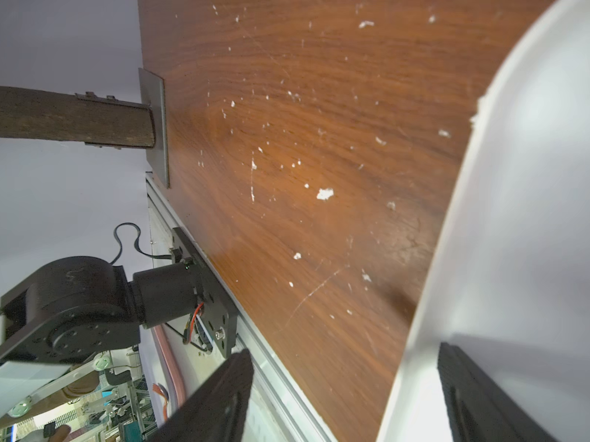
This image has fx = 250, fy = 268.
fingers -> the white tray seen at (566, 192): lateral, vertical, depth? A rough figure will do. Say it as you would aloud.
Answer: right sixty-two millimetres / up sixty-five millimetres / forward zero millimetres
